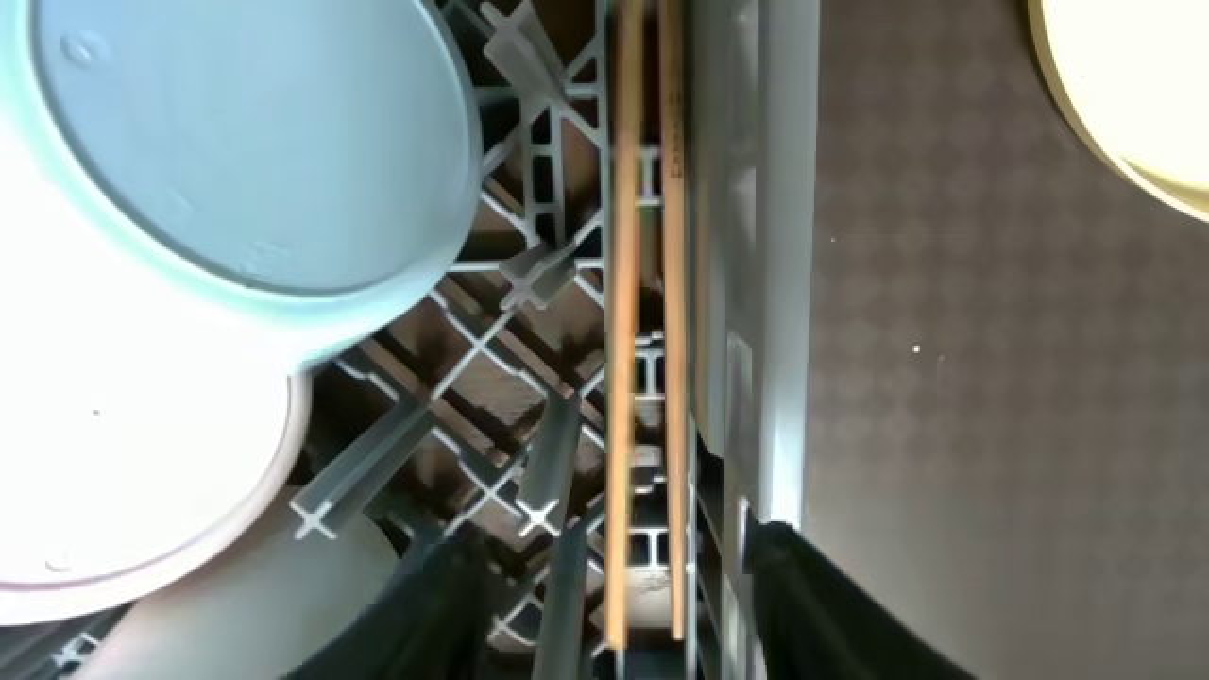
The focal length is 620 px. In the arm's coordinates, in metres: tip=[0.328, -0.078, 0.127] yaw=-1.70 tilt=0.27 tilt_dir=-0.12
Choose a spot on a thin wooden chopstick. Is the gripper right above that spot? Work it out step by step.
Thin wooden chopstick: at (624, 276)
Going straight down, the gripper lands at: (607, 372)
Gap right in the picture ~ 0.005 m
Gap up in the picture ~ 0.036 m
Picture right, in the arm's axes = (cos(yaw), sin(yaw)) = (cos(-1.70), sin(-1.70)) = (-0.129, -0.992)
Picture up, in the arm's axes = (-sin(yaw), cos(yaw)) = (0.992, -0.129)
Move = gap right * picture right + gap up * picture up = 0.005 * (-0.129, -0.992) + 0.036 * (0.992, -0.129) = (0.035, -0.010) m
New position = tip + move = (0.328, -0.078) + (0.035, -0.010) = (0.363, -0.088) m
Distance to move = sqrt(0.035**2 + (-0.010)**2) = 0.036 m
Lined up (within 0.02 m)? 0.036 >= 0.02, so no
